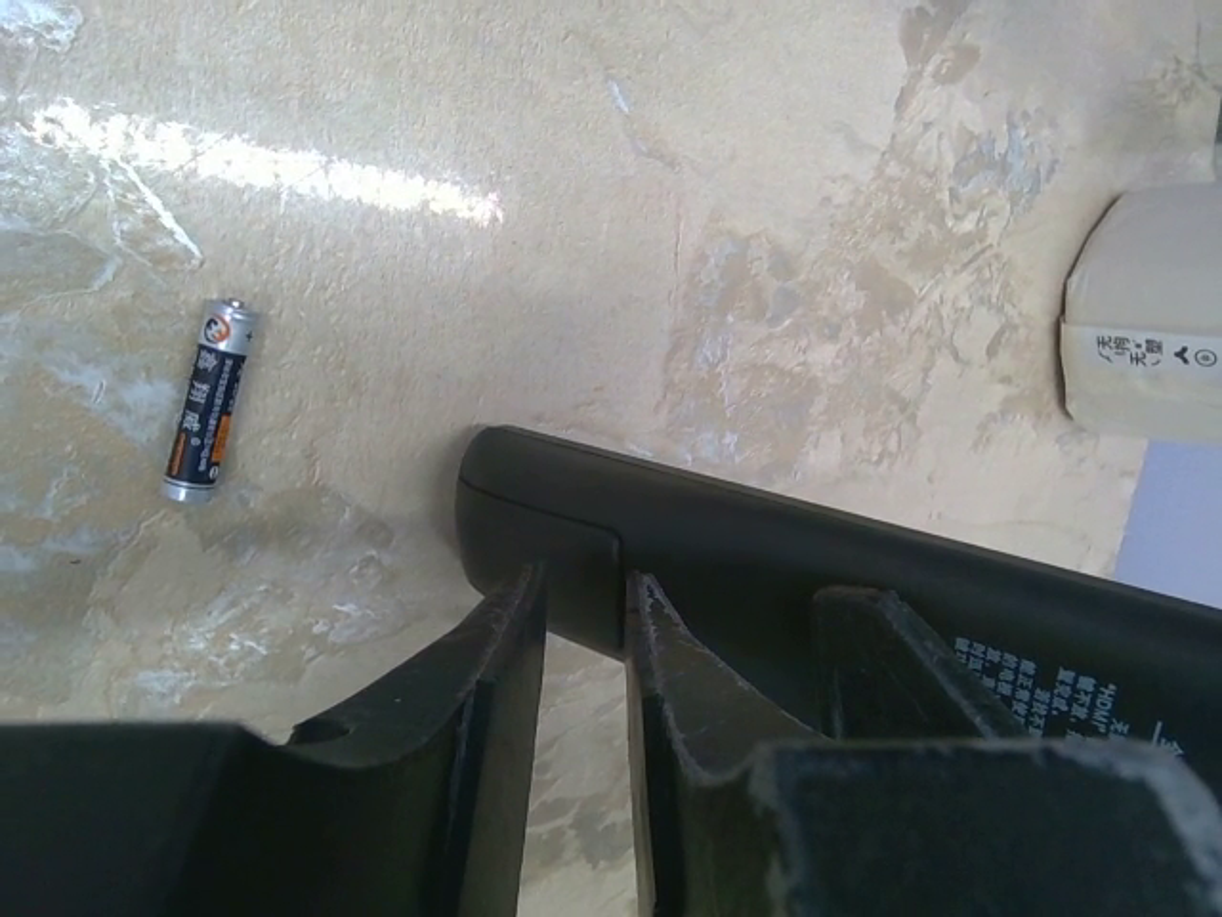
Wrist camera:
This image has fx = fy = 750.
Let me know the depth of the dark battery. In inches, please. Format: JSON
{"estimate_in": 5.9}
longest dimension the dark battery
In inches, please. Format: JSON
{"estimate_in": 1.7}
